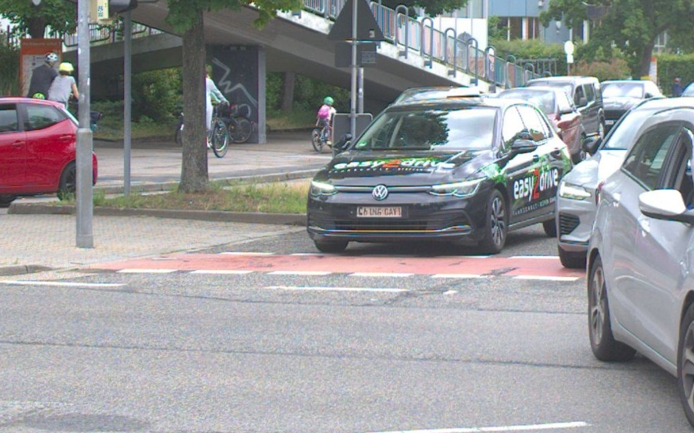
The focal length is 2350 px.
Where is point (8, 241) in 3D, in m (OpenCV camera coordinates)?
(-3.34, 0.24, 23.26)

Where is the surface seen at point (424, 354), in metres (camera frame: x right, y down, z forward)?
(0.45, 0.80, 13.64)

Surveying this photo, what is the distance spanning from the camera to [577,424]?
1101 centimetres

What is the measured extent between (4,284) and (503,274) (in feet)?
13.3

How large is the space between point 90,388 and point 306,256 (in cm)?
942

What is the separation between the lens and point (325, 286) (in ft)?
60.3

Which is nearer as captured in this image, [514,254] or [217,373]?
[217,373]

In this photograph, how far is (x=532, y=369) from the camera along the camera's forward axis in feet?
43.2

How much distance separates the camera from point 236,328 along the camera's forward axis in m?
15.2

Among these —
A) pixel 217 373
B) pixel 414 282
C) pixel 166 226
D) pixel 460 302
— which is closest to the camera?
pixel 217 373

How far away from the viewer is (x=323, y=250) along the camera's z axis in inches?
894

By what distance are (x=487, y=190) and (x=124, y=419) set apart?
421 inches

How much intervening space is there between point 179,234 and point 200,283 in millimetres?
5880

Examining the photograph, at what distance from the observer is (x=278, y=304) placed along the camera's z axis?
1678 centimetres

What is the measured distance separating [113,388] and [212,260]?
8.82 m

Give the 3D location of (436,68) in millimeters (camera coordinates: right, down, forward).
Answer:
(2381, -3938, 62600)

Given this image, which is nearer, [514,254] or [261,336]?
[261,336]

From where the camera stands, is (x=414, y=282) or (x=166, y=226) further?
(x=166, y=226)

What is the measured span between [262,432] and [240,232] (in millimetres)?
14607

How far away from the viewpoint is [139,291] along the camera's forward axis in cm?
1760

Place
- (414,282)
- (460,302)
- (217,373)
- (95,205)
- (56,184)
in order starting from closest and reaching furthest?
(217,373) < (460,302) < (414,282) < (95,205) < (56,184)

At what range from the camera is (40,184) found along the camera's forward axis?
30387 millimetres

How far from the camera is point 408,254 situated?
22.0 m
